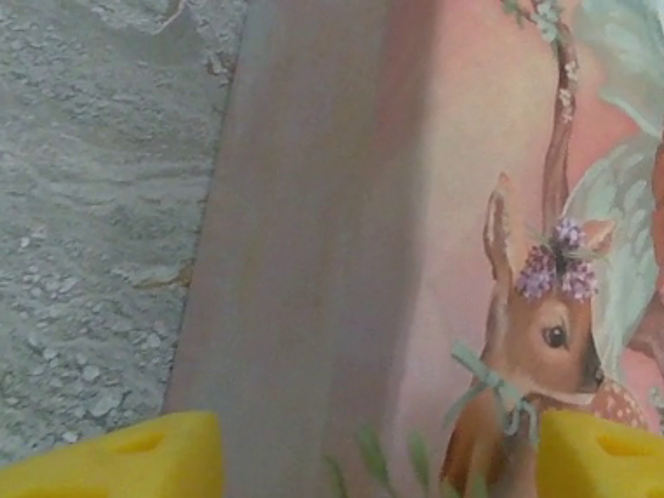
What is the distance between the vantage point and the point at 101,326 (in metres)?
0.153

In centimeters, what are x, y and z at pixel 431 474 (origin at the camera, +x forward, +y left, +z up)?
(9.1, -1.3, -2.9)

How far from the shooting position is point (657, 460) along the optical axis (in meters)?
0.075

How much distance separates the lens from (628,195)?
11.4cm

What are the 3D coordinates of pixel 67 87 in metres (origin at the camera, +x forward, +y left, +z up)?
(0.150, 0.058, 0.036)

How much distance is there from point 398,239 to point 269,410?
4.0 centimetres

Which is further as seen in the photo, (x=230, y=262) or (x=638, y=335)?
(x=230, y=262)

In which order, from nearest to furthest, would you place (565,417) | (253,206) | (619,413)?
(565,417)
(619,413)
(253,206)

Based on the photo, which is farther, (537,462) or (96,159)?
(96,159)

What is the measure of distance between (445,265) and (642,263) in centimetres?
4.4

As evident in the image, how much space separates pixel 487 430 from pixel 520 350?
0.49 inches

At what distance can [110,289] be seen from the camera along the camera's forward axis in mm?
154

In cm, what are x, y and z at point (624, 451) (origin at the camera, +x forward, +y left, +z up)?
(7.9, -3.4, -2.3)

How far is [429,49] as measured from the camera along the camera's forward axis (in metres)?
0.094

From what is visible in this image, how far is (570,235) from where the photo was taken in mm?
106

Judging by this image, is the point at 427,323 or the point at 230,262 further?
the point at 230,262

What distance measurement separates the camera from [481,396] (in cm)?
9.5

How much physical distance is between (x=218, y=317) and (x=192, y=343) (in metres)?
0.014

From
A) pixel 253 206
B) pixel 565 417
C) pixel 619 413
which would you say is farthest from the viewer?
pixel 253 206

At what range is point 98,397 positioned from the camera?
6.02 inches

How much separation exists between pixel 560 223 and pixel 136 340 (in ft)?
0.322

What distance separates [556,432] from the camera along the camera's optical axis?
0.280 ft

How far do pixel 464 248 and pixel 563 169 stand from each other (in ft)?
0.080
